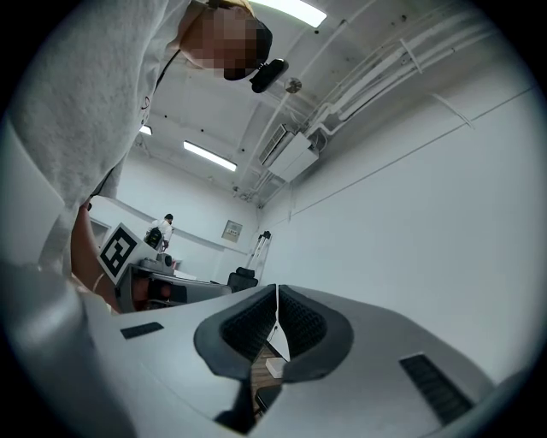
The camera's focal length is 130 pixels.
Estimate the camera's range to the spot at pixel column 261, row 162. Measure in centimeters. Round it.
It's about 225 cm away.
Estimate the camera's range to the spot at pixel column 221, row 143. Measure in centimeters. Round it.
It's about 255 cm away.
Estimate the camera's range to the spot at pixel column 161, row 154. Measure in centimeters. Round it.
It's about 277 cm away.
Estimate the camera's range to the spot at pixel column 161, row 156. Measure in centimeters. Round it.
It's about 284 cm away.
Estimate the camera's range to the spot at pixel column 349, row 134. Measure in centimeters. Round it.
It's about 161 cm away.
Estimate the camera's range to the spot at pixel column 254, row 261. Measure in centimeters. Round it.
It's about 268 cm away.
